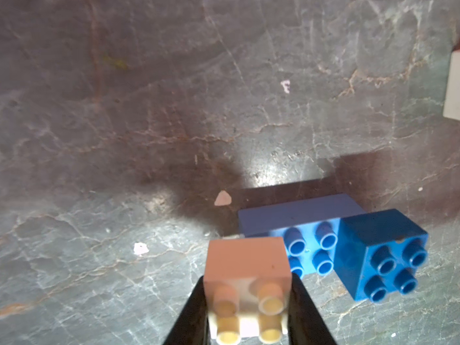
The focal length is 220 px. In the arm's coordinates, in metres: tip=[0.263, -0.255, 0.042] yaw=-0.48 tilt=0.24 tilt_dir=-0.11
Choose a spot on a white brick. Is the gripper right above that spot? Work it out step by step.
White brick: at (245, 267)
Spot straight below the gripper: (248, 286)
Error right in the image ~ -0.002 m
Error up in the image ~ 0.016 m
Image right, in the arm's axes = (cos(yaw), sin(yaw)) = (cos(-0.48), sin(-0.48)) = (0.887, -0.462)
Image up, in the arm's axes = (-sin(yaw), cos(yaw)) = (0.462, 0.887)
Move = error right * image right + error up * image up = -0.002 * (0.887, -0.462) + 0.016 * (0.462, 0.887) = (0.006, 0.015) m
Target = tip + move = (0.263, -0.255) + (0.006, 0.015) = (0.269, -0.240) m
Distance to move = sqrt(0.006**2 + 0.015**2) = 0.016 m
Lined up (within 0.02 m)? 0.016 < 0.02, so yes
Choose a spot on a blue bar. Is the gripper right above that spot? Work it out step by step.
Blue bar: at (307, 238)
Spot straight below the gripper: (248, 286)
Error right in the image ~ 0.033 m
Error up in the image ~ 0.008 m
Image right, in the arm's axes = (cos(yaw), sin(yaw)) = (cos(-0.48), sin(-0.48)) = (0.887, -0.462)
Image up, in the arm's axes = (-sin(yaw), cos(yaw)) = (0.462, 0.887)
Move = error right * image right + error up * image up = 0.033 * (0.887, -0.462) + 0.008 * (0.462, 0.887) = (0.033, -0.008) m
Target = tip + move = (0.263, -0.255) + (0.033, -0.008) = (0.296, -0.263) m
Distance to move = sqrt(0.033**2 + (-0.008)**2) = 0.034 m
Lined up (within 0.02 m)? 0.034 >= 0.02, so no
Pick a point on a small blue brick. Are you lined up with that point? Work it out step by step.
Small blue brick: at (381, 254)
Spot straight below the gripper: (248, 286)
Error right in the image ~ 0.057 m
Error up in the image ~ 0.013 m
Image right, in the arm's axes = (cos(yaw), sin(yaw)) = (cos(-0.48), sin(-0.48)) = (0.887, -0.462)
Image up, in the arm's axes = (-sin(yaw), cos(yaw)) = (0.462, 0.887)
Move = error right * image right + error up * image up = 0.057 * (0.887, -0.462) + 0.013 * (0.462, 0.887) = (0.057, -0.015) m
Target = tip + move = (0.263, -0.255) + (0.057, -0.015) = (0.320, -0.270) m
Distance to move = sqrt(0.057**2 + (-0.015)**2) = 0.059 m
Lined up (within 0.02 m)? 0.059 >= 0.02, so no
